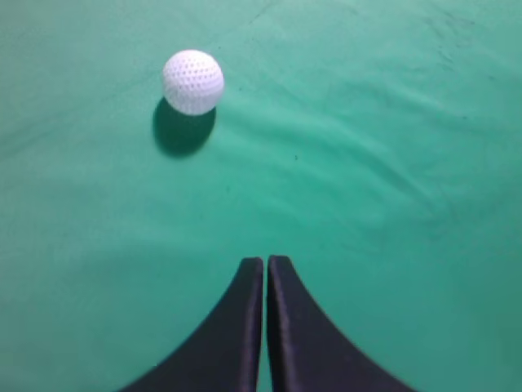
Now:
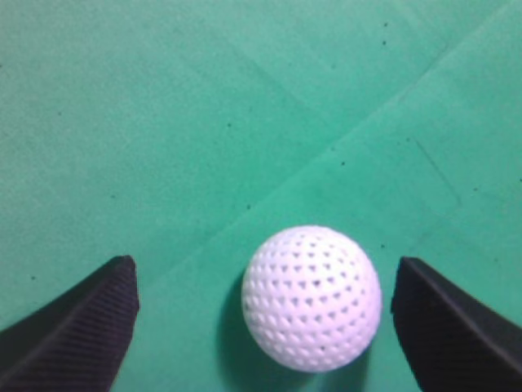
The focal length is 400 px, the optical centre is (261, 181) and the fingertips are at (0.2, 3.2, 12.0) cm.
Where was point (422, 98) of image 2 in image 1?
[262, 25]
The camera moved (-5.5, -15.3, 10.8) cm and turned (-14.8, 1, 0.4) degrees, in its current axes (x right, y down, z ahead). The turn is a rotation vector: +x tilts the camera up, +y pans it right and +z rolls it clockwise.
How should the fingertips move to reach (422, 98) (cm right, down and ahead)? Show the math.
Match in image 1: (262, 25)
Lens distortion: small
Without the rotation = (262, 25) rotated by (14.8, -1, -0.4) degrees = (253, -111)
Disparity in y = -111 - 98 = -209 px
Pixels from centre = -111 - 181 = -292 px
Depth = (focal length * move down - pixels from centre * move ahead) / disparity = (400 * (-15.3) - (-292) * 10.8) / (-209) = (-6120 - (-3153.6)) / (-209) = -2966.4 / (-209) = 14.2 cm
Right of the camera = (x - centre x) * depth / focal length = (422 - 261) * 14.2 / 400 = 5.7 cm
Down from the camera = (y - centre y) * depth / focal length = (98 - 181) * 14.2 / 400 = -2.9 cm
Offset = (right, down, depth) - fingertips = (5.7, -2.9, 14.2) - (0.2, 3.2, 12.0) = (5.5, -6.1, 2.2) cm
Between the fingers? no
